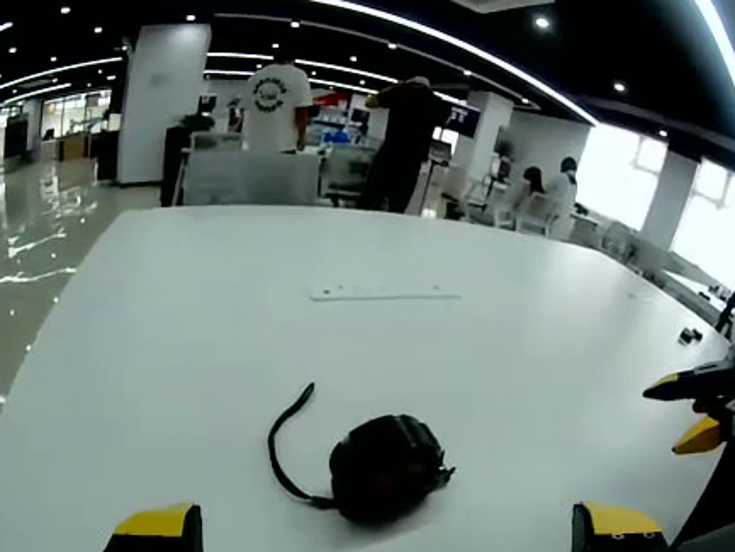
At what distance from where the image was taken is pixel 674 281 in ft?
8.338

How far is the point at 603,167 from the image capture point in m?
5.216

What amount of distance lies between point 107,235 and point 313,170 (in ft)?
2.264

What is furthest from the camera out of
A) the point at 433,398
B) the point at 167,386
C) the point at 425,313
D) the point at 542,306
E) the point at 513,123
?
the point at 513,123

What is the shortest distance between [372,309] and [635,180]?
20.366 ft

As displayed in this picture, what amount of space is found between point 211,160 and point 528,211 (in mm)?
4051

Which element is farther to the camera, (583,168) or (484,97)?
(484,97)

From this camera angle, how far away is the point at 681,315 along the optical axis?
1086 millimetres

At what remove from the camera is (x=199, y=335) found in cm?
43.7

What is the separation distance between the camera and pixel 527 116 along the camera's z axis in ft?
21.709

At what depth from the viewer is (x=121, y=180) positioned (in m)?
4.313

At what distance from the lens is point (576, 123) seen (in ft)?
18.381

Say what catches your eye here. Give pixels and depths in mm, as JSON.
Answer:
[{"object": "tape measure", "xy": [387, 467], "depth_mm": 224}, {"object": "table", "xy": [221, 296], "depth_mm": 540}]

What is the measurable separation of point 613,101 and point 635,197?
1669mm

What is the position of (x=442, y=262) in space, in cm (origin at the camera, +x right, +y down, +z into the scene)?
(18.2, -3.5, 87.3)

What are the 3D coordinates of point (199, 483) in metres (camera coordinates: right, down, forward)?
(-0.151, 0.170, 0.249)

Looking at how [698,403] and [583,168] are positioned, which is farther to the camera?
[583,168]

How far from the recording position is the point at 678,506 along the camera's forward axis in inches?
10.09
